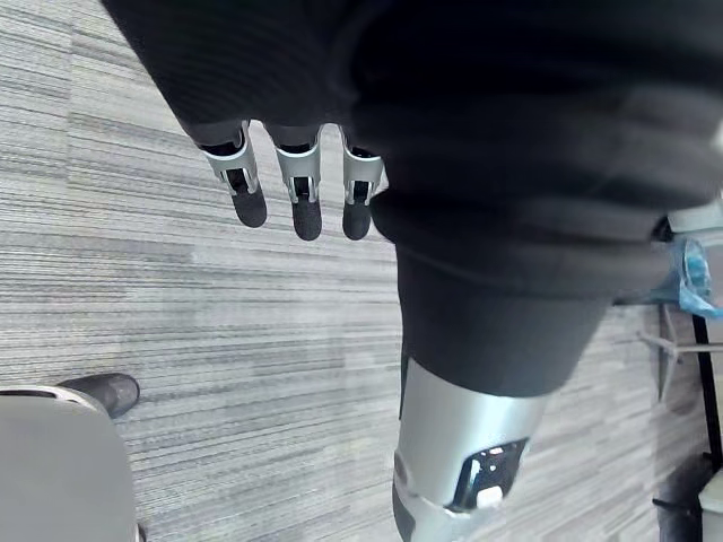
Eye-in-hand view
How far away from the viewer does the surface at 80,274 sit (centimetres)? Roughly 47.4 cm from the viewpoint.
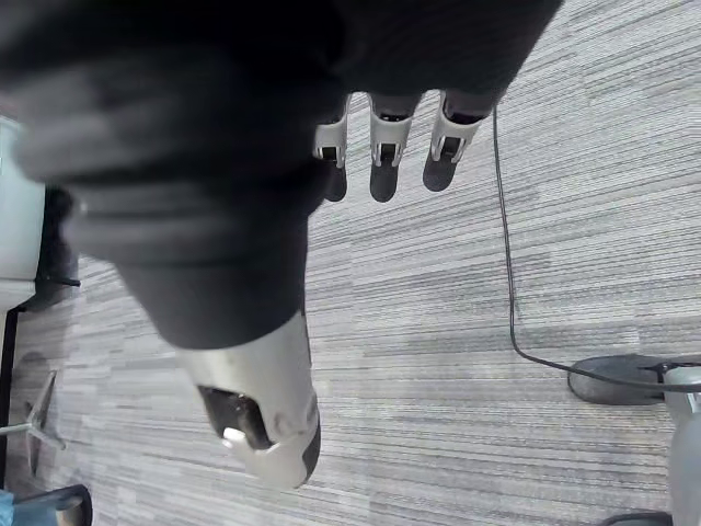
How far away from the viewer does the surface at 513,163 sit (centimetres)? Roughly 58.5 cm from the viewpoint.
